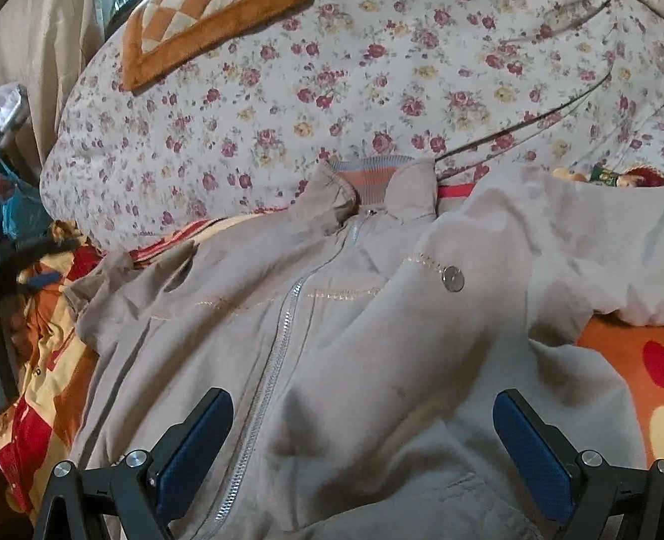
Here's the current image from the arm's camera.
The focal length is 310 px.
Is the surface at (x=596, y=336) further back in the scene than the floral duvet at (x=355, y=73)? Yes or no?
no
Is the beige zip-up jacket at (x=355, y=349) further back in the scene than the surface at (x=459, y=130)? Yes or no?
no
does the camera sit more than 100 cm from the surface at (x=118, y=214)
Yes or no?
no
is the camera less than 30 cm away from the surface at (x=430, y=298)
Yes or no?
yes
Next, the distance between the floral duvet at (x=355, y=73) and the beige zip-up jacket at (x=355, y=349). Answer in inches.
14.5
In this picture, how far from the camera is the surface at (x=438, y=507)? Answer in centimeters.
9.2
